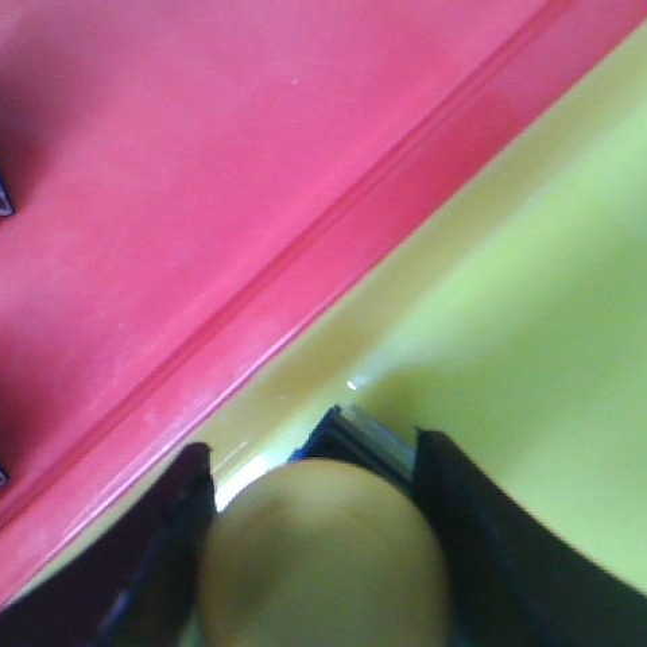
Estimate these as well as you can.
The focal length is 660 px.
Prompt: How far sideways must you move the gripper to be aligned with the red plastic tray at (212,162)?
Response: 3.1 centimeters to the left

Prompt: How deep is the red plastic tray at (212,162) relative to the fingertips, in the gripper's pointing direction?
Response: 9.6 centimeters

